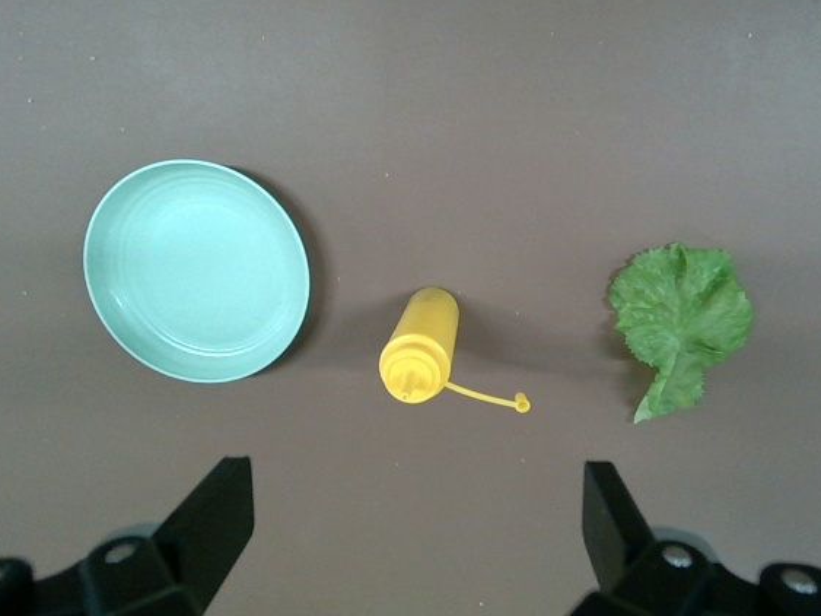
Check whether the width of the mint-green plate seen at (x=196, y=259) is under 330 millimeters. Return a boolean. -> True
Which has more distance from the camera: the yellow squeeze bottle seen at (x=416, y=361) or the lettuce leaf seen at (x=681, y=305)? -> The farther one is the lettuce leaf.
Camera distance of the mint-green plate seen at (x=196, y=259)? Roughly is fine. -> About 503 millimeters from the camera.
